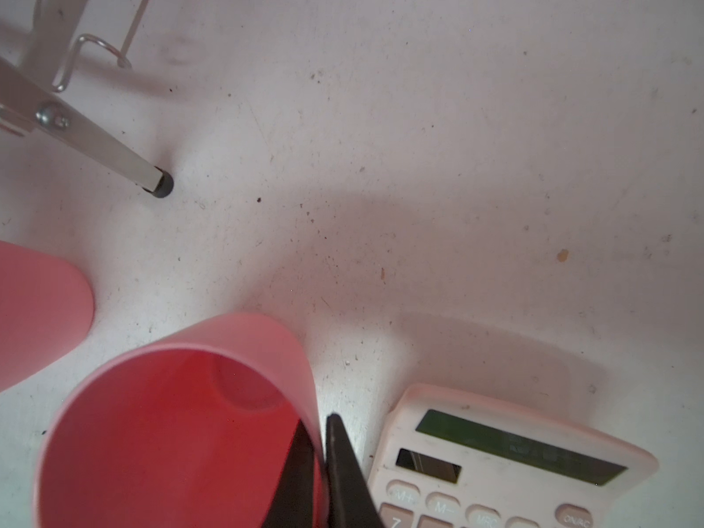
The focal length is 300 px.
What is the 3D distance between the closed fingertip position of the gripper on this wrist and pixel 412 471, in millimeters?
96

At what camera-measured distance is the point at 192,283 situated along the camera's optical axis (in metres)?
0.172

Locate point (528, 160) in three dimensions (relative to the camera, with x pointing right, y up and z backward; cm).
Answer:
(10.7, 6.0, -19.7)

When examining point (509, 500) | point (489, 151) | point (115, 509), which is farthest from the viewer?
point (489, 151)

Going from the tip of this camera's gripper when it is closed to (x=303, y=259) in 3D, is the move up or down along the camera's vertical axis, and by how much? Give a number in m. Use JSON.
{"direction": "up", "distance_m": 0.053}

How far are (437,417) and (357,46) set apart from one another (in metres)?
0.205

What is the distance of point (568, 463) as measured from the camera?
6.20 inches

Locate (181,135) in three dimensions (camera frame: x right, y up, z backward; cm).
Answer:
(-10.7, 7.6, -17.3)

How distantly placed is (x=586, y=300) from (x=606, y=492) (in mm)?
93

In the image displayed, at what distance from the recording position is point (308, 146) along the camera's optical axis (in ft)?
0.597

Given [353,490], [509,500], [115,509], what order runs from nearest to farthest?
[353,490] → [115,509] → [509,500]

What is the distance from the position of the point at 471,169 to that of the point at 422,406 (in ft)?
0.437

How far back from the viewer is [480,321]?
0.628 feet

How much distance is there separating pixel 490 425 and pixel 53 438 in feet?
0.546

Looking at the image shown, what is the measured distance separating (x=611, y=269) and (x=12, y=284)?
0.318 meters

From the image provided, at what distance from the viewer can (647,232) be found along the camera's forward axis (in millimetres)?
204

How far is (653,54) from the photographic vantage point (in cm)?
20.8

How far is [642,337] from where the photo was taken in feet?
0.661

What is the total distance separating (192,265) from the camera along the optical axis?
0.172 metres

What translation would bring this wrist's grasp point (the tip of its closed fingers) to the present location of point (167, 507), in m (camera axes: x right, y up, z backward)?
(-0.053, -0.032, -0.005)

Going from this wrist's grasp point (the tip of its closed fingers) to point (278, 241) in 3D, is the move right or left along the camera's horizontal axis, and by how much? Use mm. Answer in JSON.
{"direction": "left", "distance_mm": 33}

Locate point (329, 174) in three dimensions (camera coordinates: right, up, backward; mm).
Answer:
(-16, 52, -183)

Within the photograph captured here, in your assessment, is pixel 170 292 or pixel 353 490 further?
pixel 170 292

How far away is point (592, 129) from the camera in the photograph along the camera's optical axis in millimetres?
202

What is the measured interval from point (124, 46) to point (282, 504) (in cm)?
24.4

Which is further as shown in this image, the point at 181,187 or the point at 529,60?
the point at 529,60
